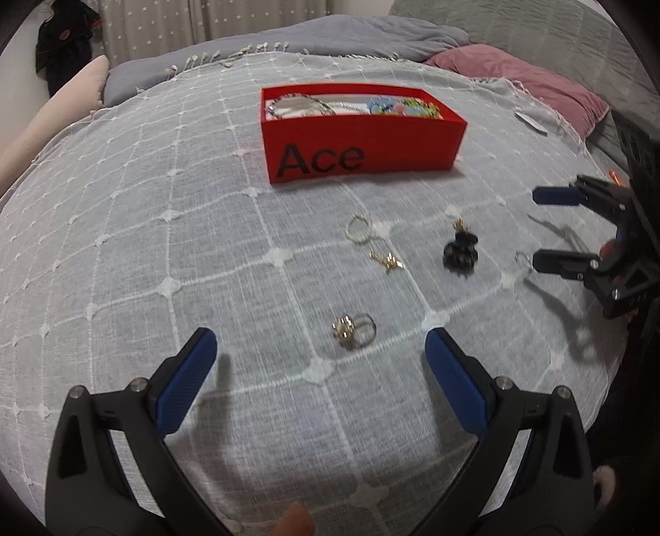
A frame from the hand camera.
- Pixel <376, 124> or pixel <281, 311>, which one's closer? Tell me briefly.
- Depth-wise, of pixel <281, 311> and pixel <376, 124>, the nearer is pixel <281, 311>.
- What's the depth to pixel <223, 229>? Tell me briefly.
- Pixel <223, 229> sits 16.6 cm from the camera.
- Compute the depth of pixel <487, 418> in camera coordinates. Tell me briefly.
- The depth of pixel <487, 418> is 5.2 cm.
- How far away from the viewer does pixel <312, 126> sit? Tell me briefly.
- The depth of pixel <312, 126> is 16.5 cm.
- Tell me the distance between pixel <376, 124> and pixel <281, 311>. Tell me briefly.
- Pixel <281, 311> lies at a distance from pixel <376, 124> of about 15.0 cm.
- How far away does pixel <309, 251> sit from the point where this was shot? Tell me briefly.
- Pixel <309, 251> is at a depth of 15.6 cm.
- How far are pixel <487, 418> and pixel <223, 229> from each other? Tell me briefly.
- Between pixel <487, 418> and pixel <223, 229>, the distance is 17.7 cm.
